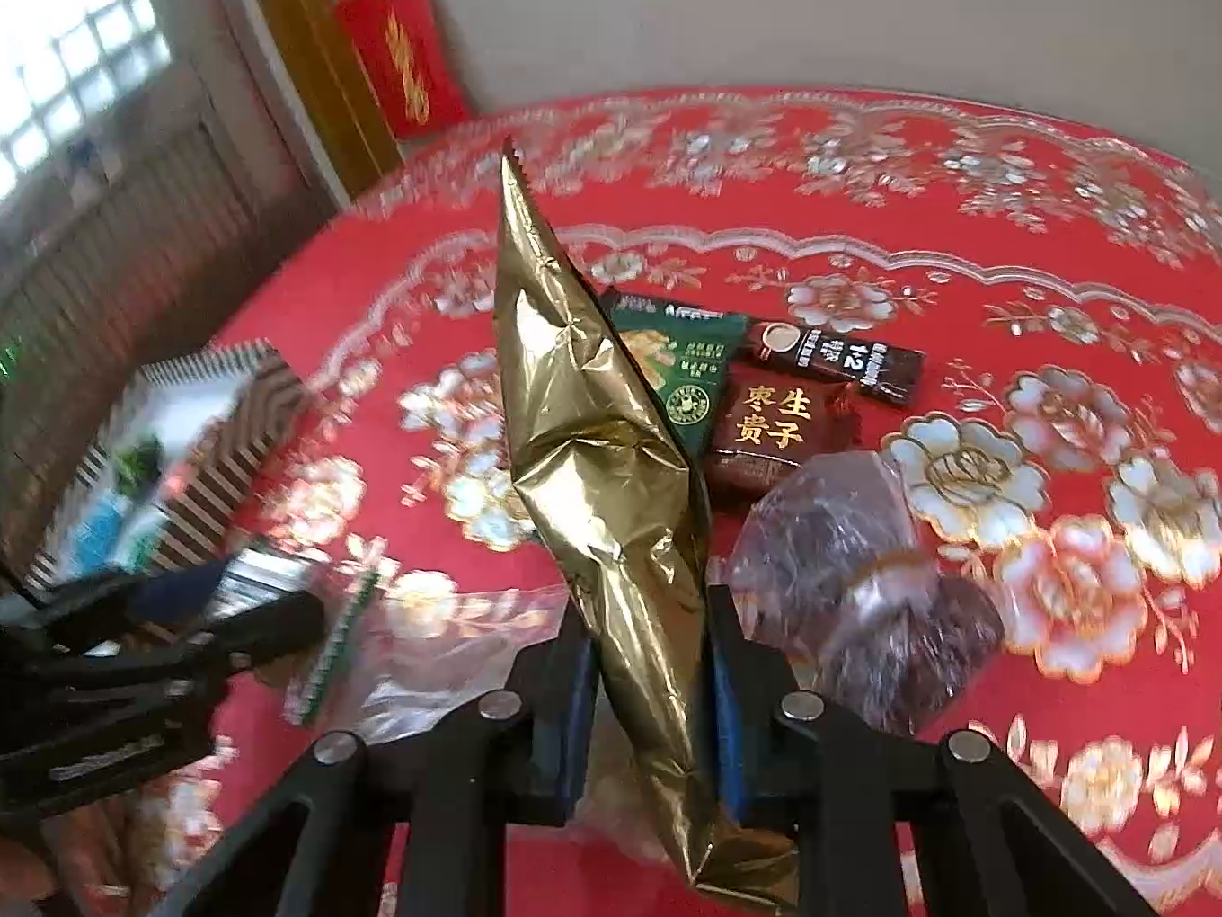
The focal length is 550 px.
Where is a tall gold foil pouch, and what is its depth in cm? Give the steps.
Location: (608, 486)
Edge pixels: (558, 563), (707, 502)
Size in the image = √((707 - 558)² + (563 - 502)²) = 161 px
Real size ≈ 3.2 cm
Distance from the camera = focal length · real size / size in the image = 550 · 3.2 / 161 = 10.9 cm
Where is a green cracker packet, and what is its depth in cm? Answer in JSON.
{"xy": [683, 349], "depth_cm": 18.6}
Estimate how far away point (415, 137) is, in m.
0.638
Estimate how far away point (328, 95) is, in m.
0.543
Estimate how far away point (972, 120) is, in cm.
34.9
